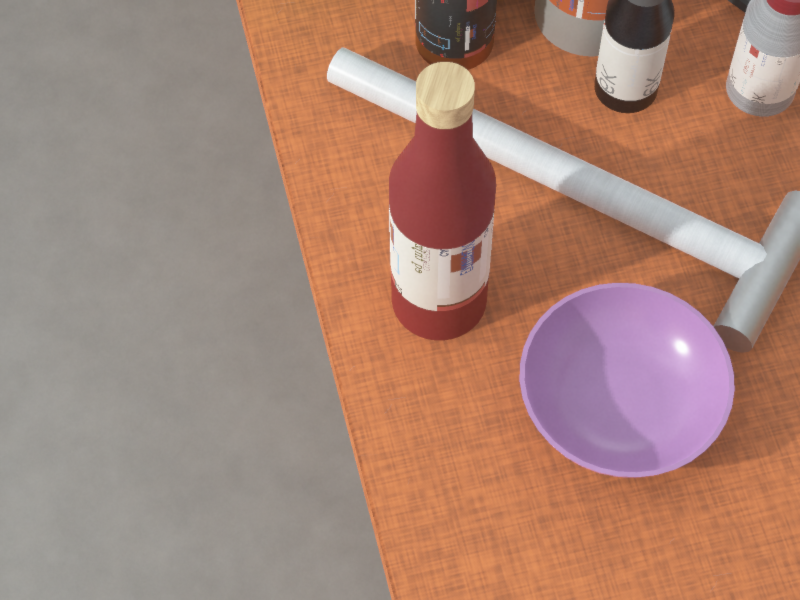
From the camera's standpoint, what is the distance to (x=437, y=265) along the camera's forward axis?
0.97 m

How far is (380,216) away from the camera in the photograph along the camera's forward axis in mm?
1096

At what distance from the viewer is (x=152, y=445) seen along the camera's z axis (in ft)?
5.96

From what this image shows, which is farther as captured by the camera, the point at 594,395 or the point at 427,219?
the point at 594,395

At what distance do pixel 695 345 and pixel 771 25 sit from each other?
20.6cm

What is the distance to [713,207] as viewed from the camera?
109.8 centimetres

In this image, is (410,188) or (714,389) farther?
(714,389)

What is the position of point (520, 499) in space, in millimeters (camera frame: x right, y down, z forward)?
(71, 118, 1005)

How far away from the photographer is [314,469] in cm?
180.1

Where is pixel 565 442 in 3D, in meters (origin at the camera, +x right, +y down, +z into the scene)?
(0.098, 0.084, 1.006)

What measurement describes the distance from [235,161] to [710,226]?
100.4cm

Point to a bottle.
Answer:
(441, 211)

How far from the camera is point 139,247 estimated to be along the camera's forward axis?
6.328 ft

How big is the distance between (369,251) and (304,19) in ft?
0.62

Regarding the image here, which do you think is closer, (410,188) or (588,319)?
(410,188)

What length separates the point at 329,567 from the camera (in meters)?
1.75

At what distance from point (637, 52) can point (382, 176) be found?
0.598 ft

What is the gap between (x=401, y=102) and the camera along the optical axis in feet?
3.65
